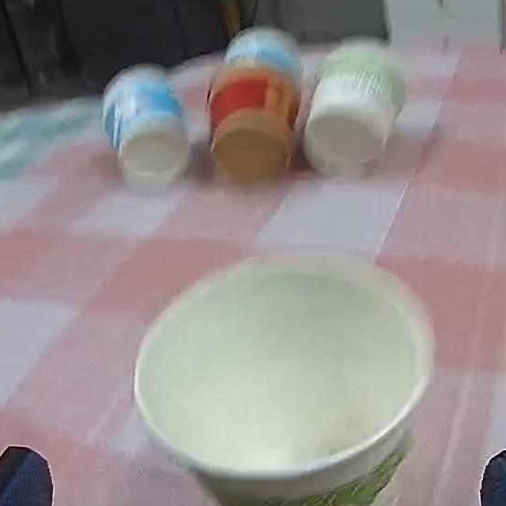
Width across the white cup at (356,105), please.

59 mm.

